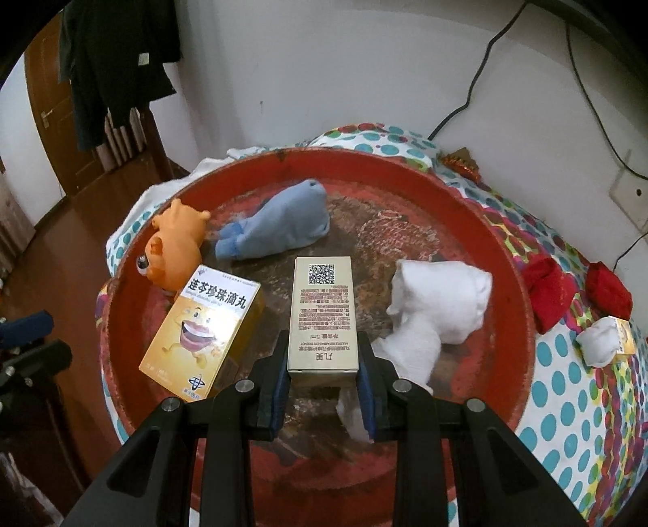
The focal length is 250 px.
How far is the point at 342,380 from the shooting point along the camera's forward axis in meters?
0.101

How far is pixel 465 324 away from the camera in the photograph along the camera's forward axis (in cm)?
13.1

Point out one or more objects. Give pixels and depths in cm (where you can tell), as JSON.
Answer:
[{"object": "round red tray", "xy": [496, 270], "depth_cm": 17.5}, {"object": "dotted cloth", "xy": [567, 385]}, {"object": "smiling cartoon", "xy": [205, 337], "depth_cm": 12.9}, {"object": "blue sock", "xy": [280, 227], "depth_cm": 17.5}, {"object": "small white sock", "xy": [600, 339]}, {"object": "orange toy animal", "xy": [174, 243], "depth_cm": 14.7}]

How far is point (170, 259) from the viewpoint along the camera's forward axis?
0.472 feet

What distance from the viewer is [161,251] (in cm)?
14.0

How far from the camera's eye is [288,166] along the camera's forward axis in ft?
0.828

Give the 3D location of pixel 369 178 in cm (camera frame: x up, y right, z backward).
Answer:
(10.6, 5.1, -25.8)

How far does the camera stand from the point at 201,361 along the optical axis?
120mm

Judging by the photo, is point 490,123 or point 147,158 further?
point 147,158

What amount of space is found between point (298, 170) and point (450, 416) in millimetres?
261

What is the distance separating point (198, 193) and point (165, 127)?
1430 millimetres

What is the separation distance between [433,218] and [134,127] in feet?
8.466

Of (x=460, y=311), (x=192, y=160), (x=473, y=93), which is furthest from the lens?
(x=192, y=160)

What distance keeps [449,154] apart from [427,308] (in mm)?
302

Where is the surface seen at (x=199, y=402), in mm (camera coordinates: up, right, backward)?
(-44, -43, -71)

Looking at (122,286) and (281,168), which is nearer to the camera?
(122,286)

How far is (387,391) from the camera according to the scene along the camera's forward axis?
3.03 inches

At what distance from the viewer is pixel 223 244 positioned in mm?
169
